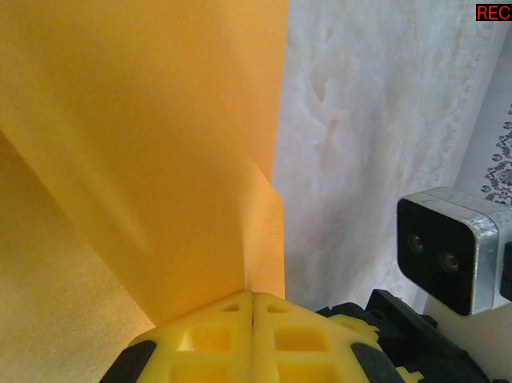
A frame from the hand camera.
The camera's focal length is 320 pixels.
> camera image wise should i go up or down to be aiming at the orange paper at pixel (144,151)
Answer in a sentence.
To line up on the orange paper at pixel (144,151), the camera view shows the gripper should go up.
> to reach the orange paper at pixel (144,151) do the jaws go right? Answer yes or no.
No.
